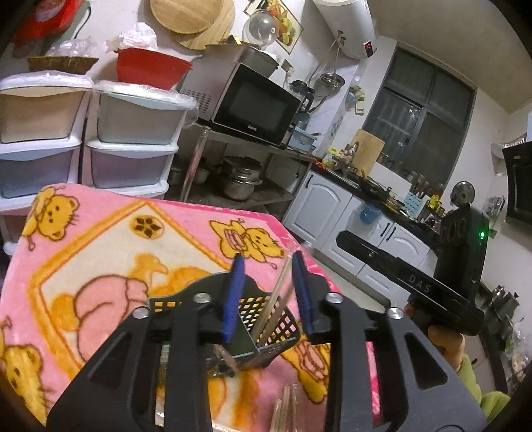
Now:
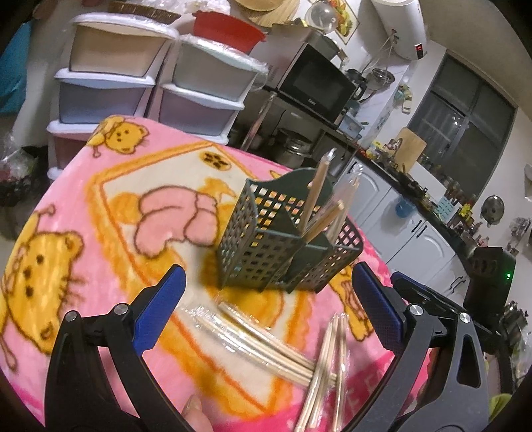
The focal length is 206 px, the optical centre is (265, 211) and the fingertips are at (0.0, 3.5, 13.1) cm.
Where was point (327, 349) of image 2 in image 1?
[277, 425]
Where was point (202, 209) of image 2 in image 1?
[133, 300]
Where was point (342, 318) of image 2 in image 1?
[294, 389]
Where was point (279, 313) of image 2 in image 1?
[223, 399]
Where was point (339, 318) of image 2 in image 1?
[292, 389]
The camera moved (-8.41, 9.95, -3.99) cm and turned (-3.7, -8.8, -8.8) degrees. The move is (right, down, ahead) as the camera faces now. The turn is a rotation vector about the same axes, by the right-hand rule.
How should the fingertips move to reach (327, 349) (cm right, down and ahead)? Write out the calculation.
Same point in image 1: (277, 425)
Lens distortion: too large to triangulate
Estimated depth ≈ 22.2 cm
Right of the camera ≈ 8.4 cm
Down from the camera ≈ 18.5 cm
Offset = (right, down, depth) − fingertips = (8.4, 18.5, 22.2) − (0.0, 3.5, 13.1) = (8.4, 15.0, 9.1) cm
Would closing now pinch that exact spot? no
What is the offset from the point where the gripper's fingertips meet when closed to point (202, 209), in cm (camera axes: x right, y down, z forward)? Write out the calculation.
Same point in image 1: (133, 300)
Lens distortion: too large to triangulate
Estimated depth ≈ 34.3 cm
Right of the camera ≈ -10.7 cm
Down from the camera ≈ -0.4 cm
Offset = (right, down, depth) − fingertips = (-10.7, -0.4, 34.3) − (0.0, 3.5, 13.1) = (-10.7, -3.9, 21.2) cm
Would closing now pinch that exact spot? no
